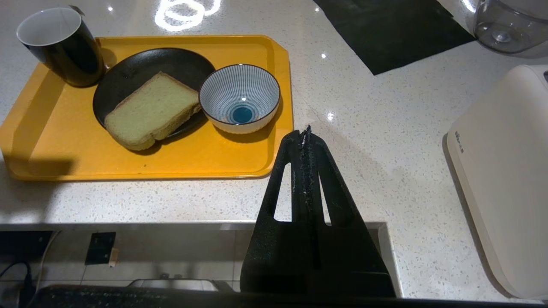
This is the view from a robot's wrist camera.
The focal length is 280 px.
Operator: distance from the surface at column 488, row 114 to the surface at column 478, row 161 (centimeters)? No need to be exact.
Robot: Roughly 6 cm in a straight line.
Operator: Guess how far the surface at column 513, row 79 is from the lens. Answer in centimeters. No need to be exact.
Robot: The surface at column 513, row 79 sits about 29 cm away.
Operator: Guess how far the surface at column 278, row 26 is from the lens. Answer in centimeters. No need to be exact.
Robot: Around 56 cm.
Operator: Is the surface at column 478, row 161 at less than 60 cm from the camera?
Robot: yes
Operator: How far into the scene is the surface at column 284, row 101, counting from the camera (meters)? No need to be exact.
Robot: Estimated at 0.43 m.
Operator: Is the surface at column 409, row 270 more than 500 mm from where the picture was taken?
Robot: no
